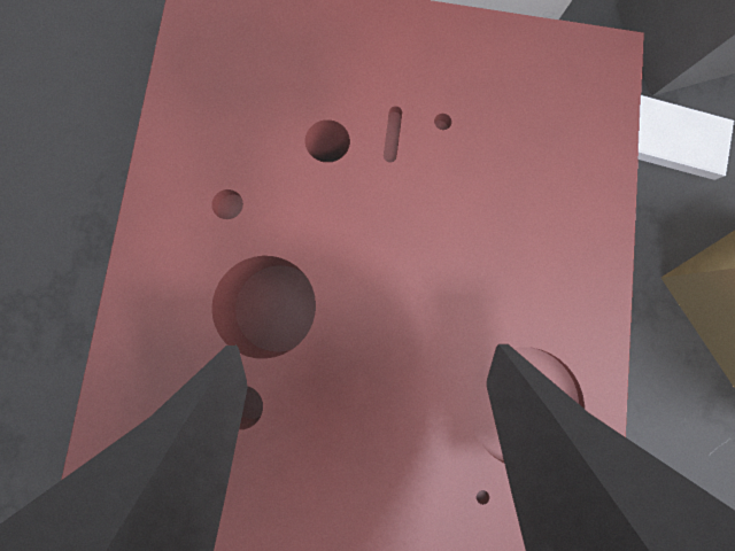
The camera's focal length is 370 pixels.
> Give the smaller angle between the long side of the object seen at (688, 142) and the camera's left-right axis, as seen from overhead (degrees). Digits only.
15
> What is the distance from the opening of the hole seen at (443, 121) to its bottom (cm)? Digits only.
0.5
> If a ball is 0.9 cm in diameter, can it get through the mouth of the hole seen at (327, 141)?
Yes.
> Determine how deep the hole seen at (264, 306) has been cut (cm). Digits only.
2.6
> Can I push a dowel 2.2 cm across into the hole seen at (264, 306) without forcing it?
Yes.
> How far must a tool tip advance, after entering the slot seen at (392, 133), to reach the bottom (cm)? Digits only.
0.4
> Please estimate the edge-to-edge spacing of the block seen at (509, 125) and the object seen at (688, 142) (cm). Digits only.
0.8
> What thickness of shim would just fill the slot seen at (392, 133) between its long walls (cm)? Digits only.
0.5
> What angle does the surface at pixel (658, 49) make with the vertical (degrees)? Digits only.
0
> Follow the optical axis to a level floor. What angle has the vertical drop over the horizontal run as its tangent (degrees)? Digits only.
83
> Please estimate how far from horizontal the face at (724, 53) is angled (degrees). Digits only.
90
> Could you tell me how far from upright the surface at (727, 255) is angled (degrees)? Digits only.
0
